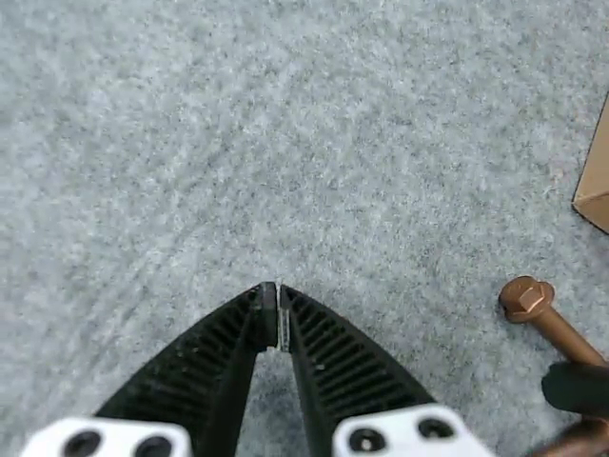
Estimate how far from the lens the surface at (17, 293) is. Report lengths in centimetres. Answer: roughly 14.2 centimetres
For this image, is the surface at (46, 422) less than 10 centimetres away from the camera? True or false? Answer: false
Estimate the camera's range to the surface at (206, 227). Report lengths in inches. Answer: roughly 6.2 inches
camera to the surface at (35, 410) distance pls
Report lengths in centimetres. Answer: roughly 13.4 centimetres
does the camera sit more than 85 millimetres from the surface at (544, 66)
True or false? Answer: true
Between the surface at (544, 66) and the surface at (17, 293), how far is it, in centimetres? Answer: roughly 23.5 centimetres
